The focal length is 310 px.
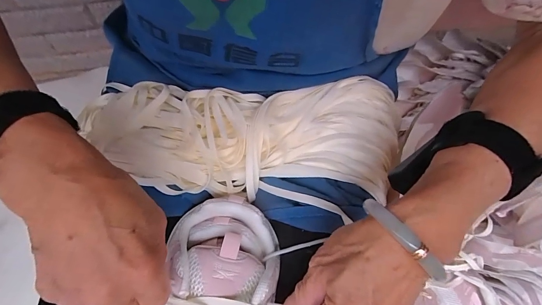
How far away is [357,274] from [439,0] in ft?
0.72

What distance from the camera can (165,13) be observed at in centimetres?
25.0

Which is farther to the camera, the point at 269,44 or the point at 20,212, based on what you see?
the point at 269,44

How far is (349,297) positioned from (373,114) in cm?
21.7

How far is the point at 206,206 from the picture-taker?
0.30 meters

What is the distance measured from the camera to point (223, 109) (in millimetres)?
321

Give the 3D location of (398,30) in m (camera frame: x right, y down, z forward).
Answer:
(0.117, -0.112, 0.283)

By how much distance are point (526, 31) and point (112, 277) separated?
340 millimetres

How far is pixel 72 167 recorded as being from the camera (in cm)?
17.9

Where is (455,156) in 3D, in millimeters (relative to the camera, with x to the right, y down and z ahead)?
(122, 2, 203)

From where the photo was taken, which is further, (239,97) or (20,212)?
(239,97)

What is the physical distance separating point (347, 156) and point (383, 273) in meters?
0.15

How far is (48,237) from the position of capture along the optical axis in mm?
176

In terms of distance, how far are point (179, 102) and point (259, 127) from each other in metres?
0.09

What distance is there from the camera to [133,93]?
0.31 metres

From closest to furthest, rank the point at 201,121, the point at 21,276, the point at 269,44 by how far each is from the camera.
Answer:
1. the point at 269,44
2. the point at 201,121
3. the point at 21,276

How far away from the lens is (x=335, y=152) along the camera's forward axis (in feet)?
1.05

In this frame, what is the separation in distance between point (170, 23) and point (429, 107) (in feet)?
0.85

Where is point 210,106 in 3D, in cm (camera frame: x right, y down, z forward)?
(-6.1, -4.7, 31.5)

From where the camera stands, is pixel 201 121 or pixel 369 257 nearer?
pixel 369 257

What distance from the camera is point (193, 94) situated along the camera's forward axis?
31.8 centimetres

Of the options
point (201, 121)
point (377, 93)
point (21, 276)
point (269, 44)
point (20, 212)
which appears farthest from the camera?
point (21, 276)

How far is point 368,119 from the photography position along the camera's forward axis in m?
0.34
